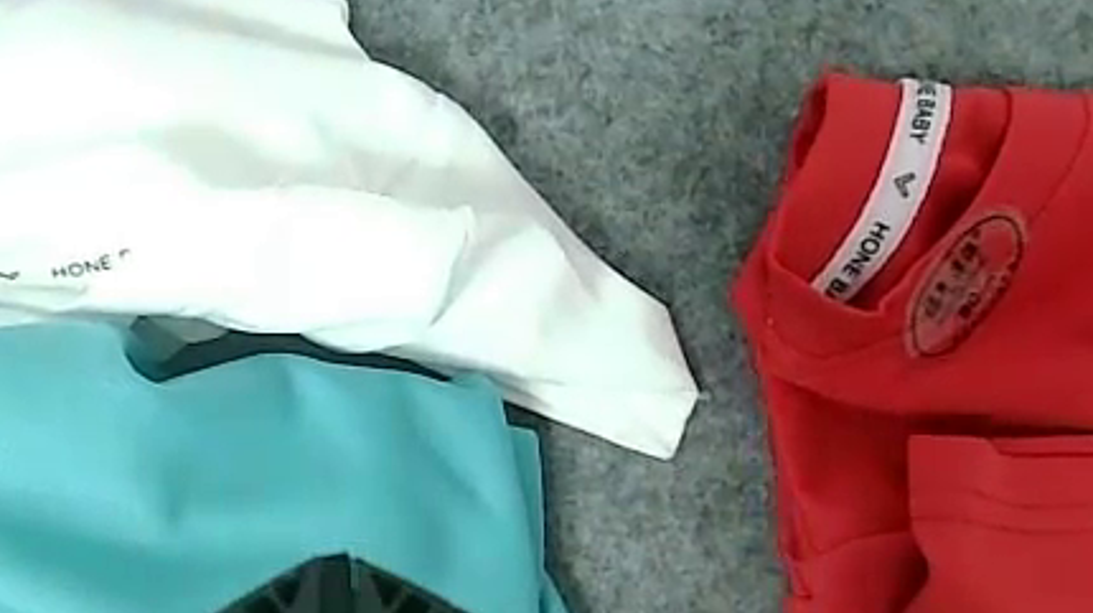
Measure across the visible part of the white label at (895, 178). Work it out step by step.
Physical size ≈ 5.1 cm
Edges: (842, 300), (939, 81)
Apparent size = √((939 - 842)² + (300 - 81)²) = 240 px
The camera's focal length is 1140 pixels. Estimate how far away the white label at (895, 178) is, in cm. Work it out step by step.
Distance = focal length · physical size / apparent size = 1140 · 5.1 / 240 = 24.2 cm
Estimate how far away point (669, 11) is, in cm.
27.4
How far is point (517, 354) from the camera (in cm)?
25.8
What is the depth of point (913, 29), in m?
0.271
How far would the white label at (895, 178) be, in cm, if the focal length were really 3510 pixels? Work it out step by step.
Distance = focal length · physical size / apparent size = 3510 · 5.1 / 240 = 74.6 cm
